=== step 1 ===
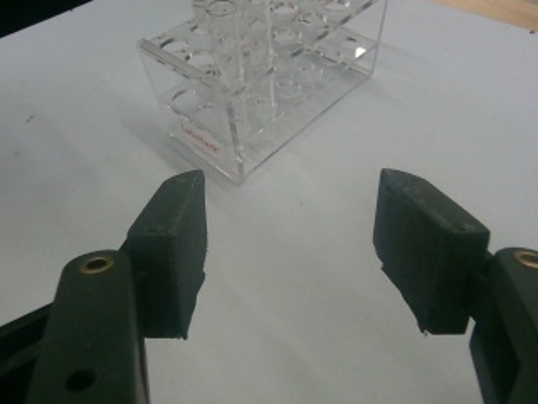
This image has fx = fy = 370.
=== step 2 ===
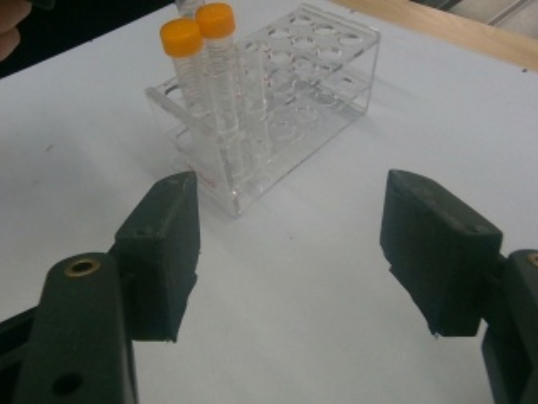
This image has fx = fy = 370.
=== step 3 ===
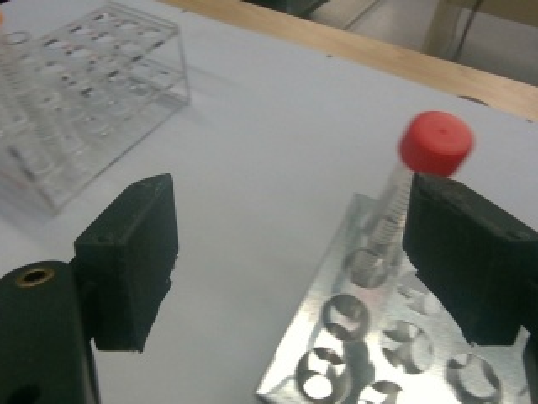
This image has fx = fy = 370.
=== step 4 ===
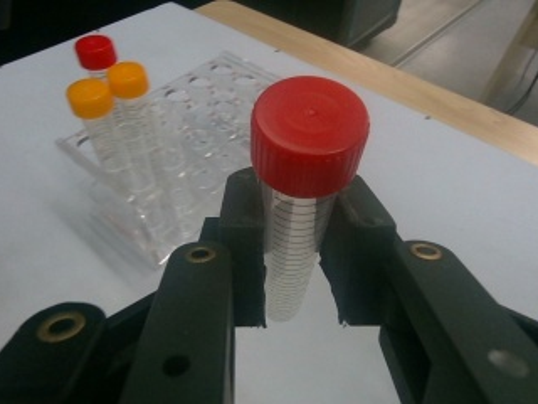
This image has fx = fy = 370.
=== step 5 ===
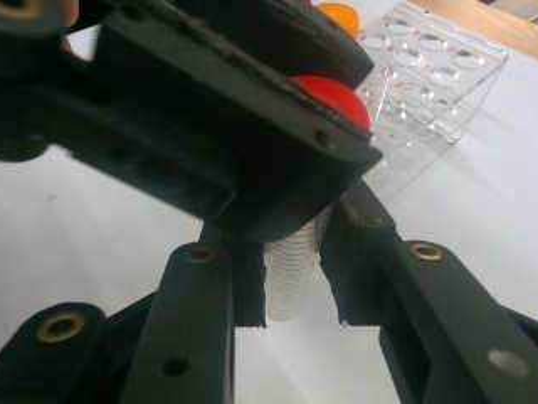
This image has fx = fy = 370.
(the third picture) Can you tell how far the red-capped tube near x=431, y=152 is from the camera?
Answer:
4.4 in.
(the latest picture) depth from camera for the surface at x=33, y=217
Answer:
9.0 in.
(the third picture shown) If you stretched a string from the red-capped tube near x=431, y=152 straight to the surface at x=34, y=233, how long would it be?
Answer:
9.8 in.
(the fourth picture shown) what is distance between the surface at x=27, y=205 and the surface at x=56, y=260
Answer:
2.4 in.
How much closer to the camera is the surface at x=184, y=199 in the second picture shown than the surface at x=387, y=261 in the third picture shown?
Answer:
2.5 in.
